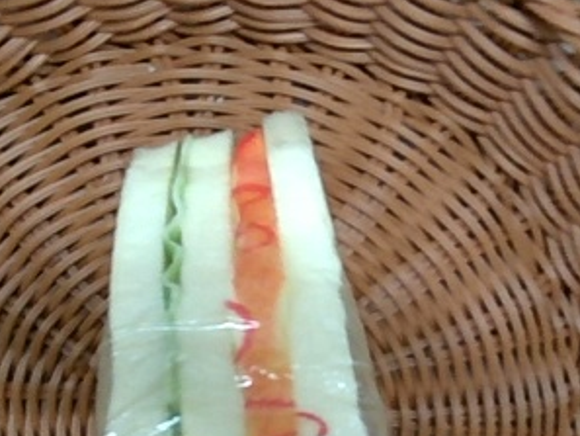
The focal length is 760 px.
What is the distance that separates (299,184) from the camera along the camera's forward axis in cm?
18.0

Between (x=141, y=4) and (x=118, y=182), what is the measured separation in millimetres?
48

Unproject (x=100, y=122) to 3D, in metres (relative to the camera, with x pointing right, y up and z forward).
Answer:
(-0.054, 0.026, 0.221)

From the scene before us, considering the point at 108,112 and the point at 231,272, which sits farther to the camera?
the point at 108,112

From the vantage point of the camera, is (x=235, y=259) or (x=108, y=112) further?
(x=108, y=112)

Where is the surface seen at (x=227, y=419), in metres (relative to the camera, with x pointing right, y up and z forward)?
(-0.012, -0.040, 0.147)

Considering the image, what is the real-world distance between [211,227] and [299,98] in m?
0.062

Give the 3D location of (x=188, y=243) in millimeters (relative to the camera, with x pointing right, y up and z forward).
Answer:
(-23, -6, 170)

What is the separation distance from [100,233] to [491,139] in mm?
114

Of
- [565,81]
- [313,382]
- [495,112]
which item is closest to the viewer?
[313,382]

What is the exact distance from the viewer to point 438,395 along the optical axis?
22.0 cm

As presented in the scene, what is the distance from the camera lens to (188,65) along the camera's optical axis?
221mm

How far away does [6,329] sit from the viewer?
221mm

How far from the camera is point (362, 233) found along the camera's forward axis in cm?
21.7

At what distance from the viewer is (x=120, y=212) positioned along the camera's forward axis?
181 millimetres

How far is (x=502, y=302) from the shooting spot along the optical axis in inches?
8.49

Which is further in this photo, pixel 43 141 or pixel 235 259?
pixel 43 141

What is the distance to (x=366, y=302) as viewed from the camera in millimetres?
217

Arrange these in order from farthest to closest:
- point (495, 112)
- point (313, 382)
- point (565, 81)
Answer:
point (495, 112) → point (565, 81) → point (313, 382)

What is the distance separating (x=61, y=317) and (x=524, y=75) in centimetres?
14.4

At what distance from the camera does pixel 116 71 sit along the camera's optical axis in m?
0.219

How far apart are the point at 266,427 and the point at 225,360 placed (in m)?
0.016

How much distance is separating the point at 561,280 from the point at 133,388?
13.1 centimetres
